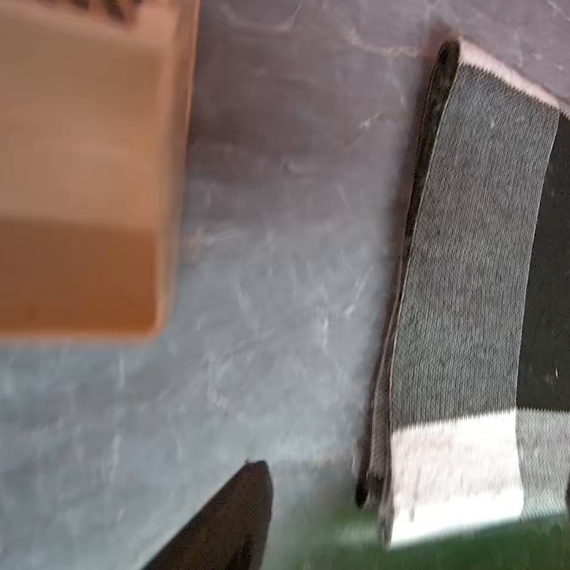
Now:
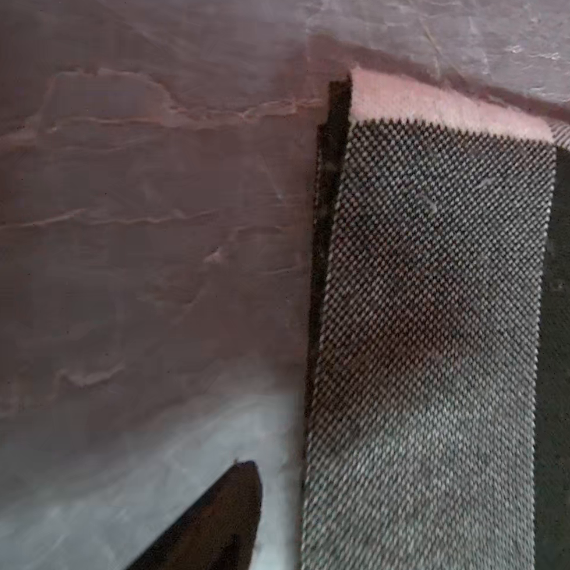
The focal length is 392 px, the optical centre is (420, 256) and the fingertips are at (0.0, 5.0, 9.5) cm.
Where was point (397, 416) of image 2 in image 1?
[457, 234]
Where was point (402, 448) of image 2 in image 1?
[458, 252]
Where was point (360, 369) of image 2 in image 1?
[443, 199]
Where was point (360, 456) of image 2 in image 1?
[438, 246]
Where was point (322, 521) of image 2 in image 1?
[416, 273]
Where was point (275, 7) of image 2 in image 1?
out of view
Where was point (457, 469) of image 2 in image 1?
[484, 278]
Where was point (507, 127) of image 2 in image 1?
[535, 92]
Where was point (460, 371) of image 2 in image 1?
[493, 222]
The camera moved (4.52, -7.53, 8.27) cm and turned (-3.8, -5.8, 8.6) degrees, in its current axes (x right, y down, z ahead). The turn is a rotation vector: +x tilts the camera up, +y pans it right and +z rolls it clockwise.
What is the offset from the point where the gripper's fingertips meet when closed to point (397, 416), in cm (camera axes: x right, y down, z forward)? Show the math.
Same point in image 1: (457, 234)
Lens distortion: small
Corrected for the turn = (457, 234) rotated by (3.8, 5.8, -8.6) degrees = (492, 199)
Disparity in y = 199 - 416 = -217 px
Pixels from centre = 199 - 256 = -57 px
Depth = (focal length × move down - pixels from centre × move ahead) / disparity = (392 × (-7.53) - (-57) × 8.27) / (-217) = (-2951.76 - (-471.39)) / (-217) = -2480.37 / (-217) = 11.4 cm
Right of the camera ≈ -0.7 cm
Down from the camera ≈ 4.4 cm
Offset = (right, down, depth) - fingertips = (-0.7, 4.4, 11.4) - (0.0, 5.0, 9.5) = (-0.7, -0.6, 1.9) cm
Would closing now pinch that exact spot? no
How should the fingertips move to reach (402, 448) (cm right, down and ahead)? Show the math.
Same point in image 1: (458, 252)
Lens distortion: small
Corrected for the turn = (458, 252) rotated by (3.8, 5.8, -8.6) degrees = (496, 217)
Disparity in y = 217 - 448 = -231 px
Pixels from centre = 217 - 256 = -39 px
Depth = (focal length × move down - pixels from centre × move ahead) / disparity = (392 × (-7.53) - (-39) × 8.27) / (-231) = (-2951.76 - (-322.53)) / (-231) = -2629.23 / (-231) = 11.4 cm
Right of the camera ≈ -0.5 cm
Down from the camera ≈ 5.2 cm
Offset = (right, down, depth) - fingertips = (-0.5, 5.2, 11.4) - (0.0, 5.0, 9.5) = (-0.5, 0.2, 1.9) cm
Would closing now pinch that exact spot? no
